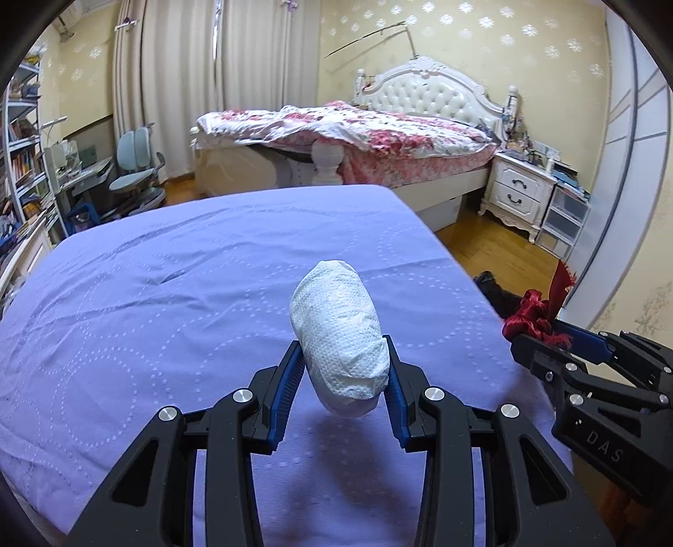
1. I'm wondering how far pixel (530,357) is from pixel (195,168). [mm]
The distance separating pixel (195,168) and pixel (530,357) is roughly 2477 mm.
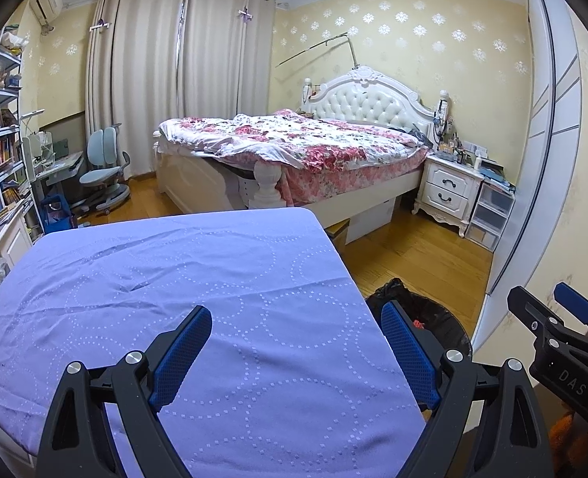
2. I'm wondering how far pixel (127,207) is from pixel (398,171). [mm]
The distance separating pixel (398,171) and pixel (127,207) is roughly 2332 mm.
